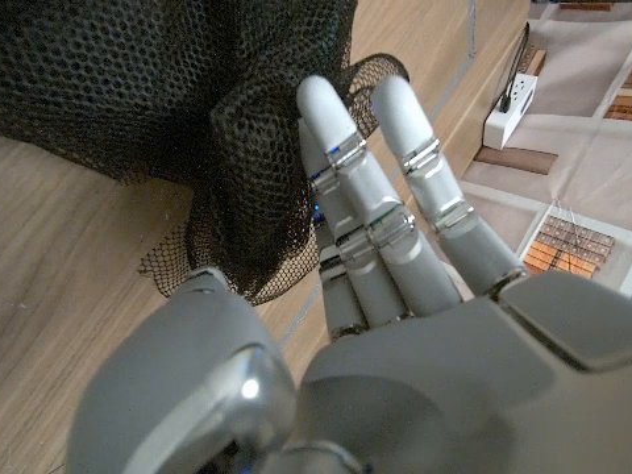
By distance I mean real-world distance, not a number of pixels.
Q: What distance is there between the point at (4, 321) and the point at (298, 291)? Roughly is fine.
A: 26 centimeters
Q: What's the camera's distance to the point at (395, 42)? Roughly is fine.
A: 33 centimeters
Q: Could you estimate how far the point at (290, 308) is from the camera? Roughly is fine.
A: 39 centimeters
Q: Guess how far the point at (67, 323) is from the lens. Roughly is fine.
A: 21 centimeters
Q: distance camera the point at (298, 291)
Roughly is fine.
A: 39 centimeters
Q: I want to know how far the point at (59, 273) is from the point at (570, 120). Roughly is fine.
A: 86 centimeters
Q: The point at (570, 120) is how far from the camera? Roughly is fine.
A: 61 centimeters
